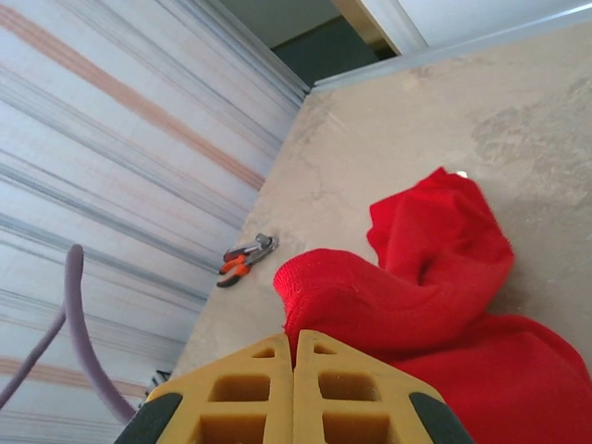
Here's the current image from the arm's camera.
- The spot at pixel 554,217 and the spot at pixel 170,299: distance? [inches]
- Approximately 27.4 inches.
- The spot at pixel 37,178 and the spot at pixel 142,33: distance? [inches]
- Approximately 13.1 inches.
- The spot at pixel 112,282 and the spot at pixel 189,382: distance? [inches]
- Approximately 28.9 inches.
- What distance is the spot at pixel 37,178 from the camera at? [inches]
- Approximately 24.6 inches.
